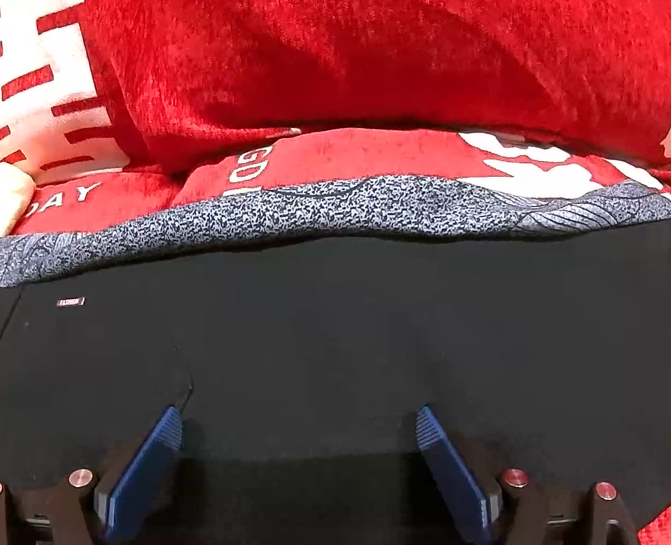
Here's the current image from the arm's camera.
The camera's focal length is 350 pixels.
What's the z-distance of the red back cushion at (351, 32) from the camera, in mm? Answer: 228 mm from the camera.
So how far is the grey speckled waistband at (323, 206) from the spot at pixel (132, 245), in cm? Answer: 10.8 cm
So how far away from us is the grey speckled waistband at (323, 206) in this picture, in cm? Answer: 17.4 cm from the camera.
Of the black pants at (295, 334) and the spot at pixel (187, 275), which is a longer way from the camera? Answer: The spot at pixel (187, 275) is further.
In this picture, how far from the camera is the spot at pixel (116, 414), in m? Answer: 0.114 m from the camera.
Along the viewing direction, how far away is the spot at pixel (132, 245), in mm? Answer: 169 mm from the camera.
